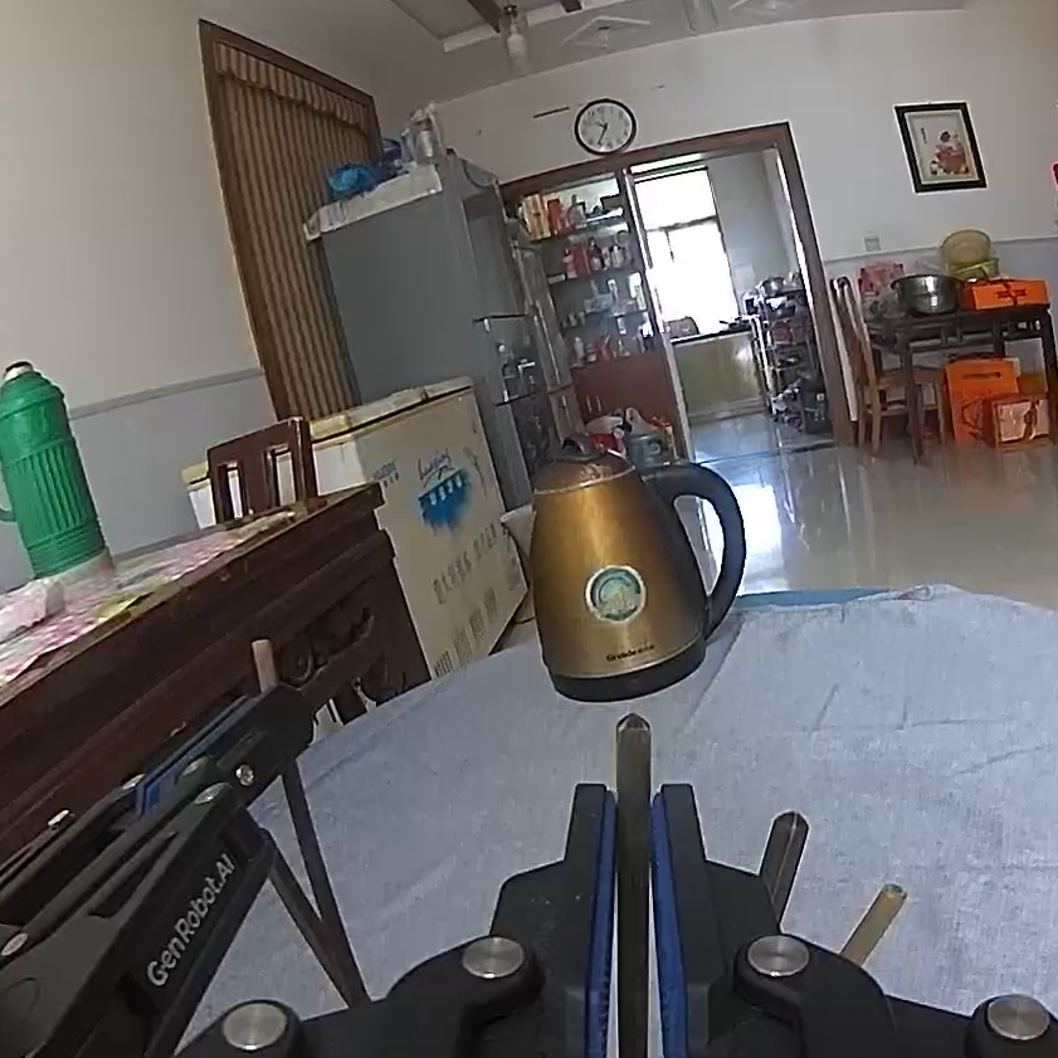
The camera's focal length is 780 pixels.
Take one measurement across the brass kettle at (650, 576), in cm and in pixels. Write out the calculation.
True size ≈ 20.5 cm
Opposite edges: (531, 569), (739, 582)
Size in the image = √((739 - 531)² + (582 - 569)²) = 208 px
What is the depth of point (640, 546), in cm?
68.7
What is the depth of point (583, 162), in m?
4.120
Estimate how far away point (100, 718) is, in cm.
54.0
